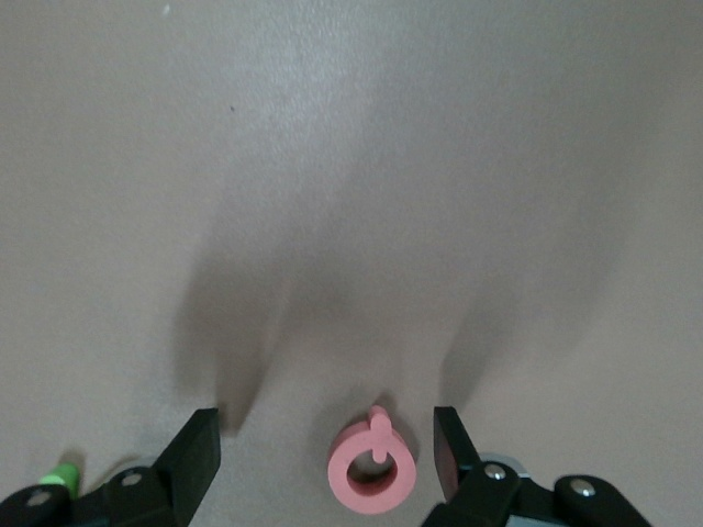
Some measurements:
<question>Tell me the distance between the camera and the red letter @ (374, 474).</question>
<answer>161 mm</answer>
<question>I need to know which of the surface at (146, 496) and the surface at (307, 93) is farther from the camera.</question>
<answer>the surface at (307, 93)</answer>
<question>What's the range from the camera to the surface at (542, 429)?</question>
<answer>164 mm</answer>
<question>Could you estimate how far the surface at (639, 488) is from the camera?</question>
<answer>169 mm</answer>
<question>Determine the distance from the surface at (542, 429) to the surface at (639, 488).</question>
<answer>50 mm</answer>
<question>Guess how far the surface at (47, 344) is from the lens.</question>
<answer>149 mm</answer>
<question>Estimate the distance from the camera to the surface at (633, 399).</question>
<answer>165 mm</answer>
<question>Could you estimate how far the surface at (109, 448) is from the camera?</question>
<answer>154 mm</answer>
